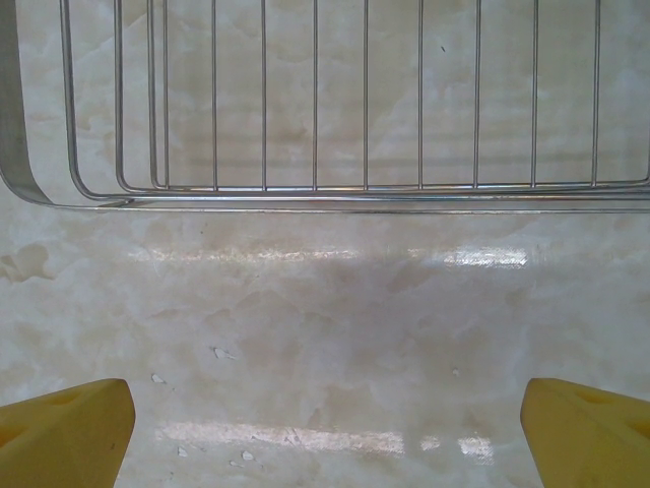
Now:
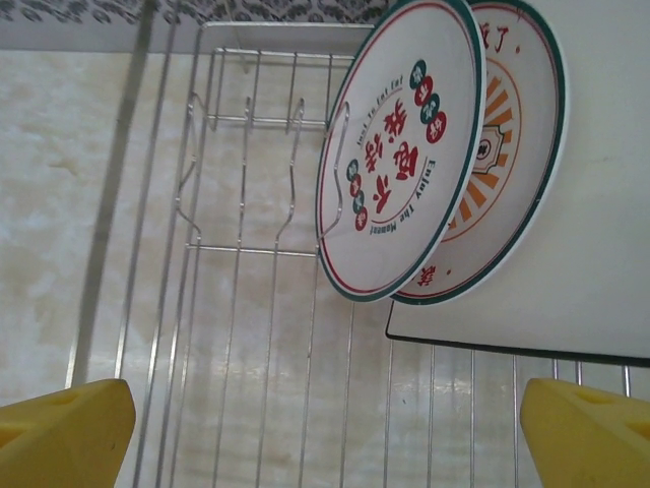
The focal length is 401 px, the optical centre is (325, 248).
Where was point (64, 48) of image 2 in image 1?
out of view
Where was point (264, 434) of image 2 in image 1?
[273, 110]
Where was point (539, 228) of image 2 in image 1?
out of view
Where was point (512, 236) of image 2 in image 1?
out of view
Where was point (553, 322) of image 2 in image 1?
out of view
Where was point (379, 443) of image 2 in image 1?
[412, 103]
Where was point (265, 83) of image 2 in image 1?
out of view
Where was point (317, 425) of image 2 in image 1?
[334, 91]
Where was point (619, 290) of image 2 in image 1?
out of view
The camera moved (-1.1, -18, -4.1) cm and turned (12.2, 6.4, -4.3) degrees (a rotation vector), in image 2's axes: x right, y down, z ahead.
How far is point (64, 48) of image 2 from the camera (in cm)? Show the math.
Same point in image 1: out of view, so can't triangulate
Depth ≈ 36.6 cm
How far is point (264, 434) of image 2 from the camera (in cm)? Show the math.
Same point in image 1: (273, 110)
Lens distortion: small
Without the rotation = (273, 110) rotated by (-12.2, -6.4, 4.3) degrees = (237, 194)
Shift in y = 194 - 434 = -240 px
Pixels from centre = 194 - 248 = -54 px
Depth = (focal length × move down - pixels from centre × move ahead) / shift = (401 × (-18) - (-54) × (-4.1)) / (-240) = (-7218 - 221.4) / (-240) = -7439.4 / (-240) = 31.0 cm
